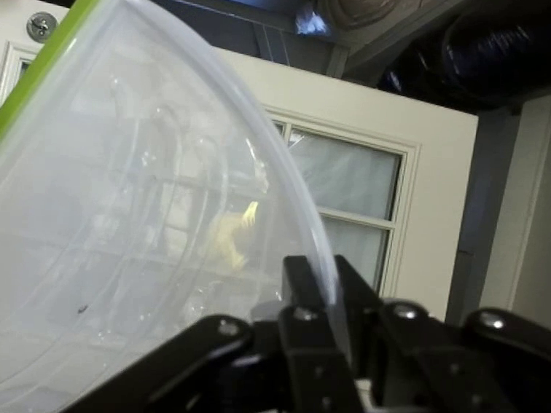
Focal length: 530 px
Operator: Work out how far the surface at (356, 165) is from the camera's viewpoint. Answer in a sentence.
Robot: The estimated depth of the surface at (356, 165) from the camera is 1.33 meters.
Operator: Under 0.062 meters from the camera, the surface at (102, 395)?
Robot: No
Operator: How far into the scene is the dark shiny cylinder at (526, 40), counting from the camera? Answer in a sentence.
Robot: Along the camera's viewing axis, the dark shiny cylinder at (526, 40) is 1.50 meters out.
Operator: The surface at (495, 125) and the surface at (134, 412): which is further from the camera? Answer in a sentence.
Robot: Out of the surface at (495, 125) and the surface at (134, 412), the one further from the camera is the surface at (495, 125).
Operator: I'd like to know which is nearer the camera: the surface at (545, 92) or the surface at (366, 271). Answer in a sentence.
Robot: Looking at the surface at (545, 92) and the surface at (366, 271), what sits nearer the lens is the surface at (366, 271).
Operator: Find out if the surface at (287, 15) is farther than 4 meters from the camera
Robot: No
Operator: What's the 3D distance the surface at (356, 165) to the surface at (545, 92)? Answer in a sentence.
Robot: The surface at (356, 165) and the surface at (545, 92) sit about 0.67 meters from each other.
